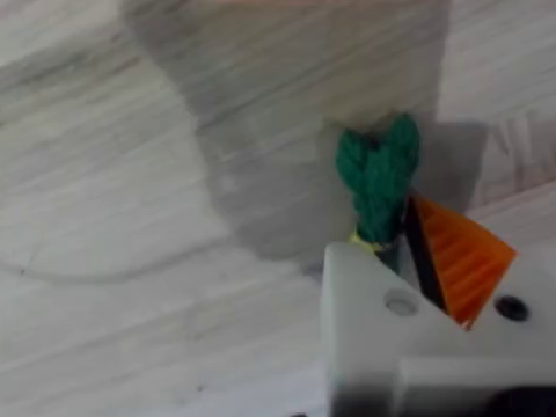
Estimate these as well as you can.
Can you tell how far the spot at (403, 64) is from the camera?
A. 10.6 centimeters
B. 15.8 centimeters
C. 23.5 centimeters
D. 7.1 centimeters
B. 15.8 centimeters
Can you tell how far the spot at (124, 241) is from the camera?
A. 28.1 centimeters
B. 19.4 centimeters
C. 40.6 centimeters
B. 19.4 centimeters
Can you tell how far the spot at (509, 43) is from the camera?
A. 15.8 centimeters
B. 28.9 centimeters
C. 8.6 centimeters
A. 15.8 centimeters
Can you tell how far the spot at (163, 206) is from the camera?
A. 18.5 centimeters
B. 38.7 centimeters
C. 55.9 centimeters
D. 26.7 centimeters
A. 18.5 centimeters
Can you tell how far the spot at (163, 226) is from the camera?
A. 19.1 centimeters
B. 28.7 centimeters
A. 19.1 centimeters
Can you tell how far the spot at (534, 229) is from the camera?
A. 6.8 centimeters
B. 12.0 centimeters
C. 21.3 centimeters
C. 21.3 centimeters
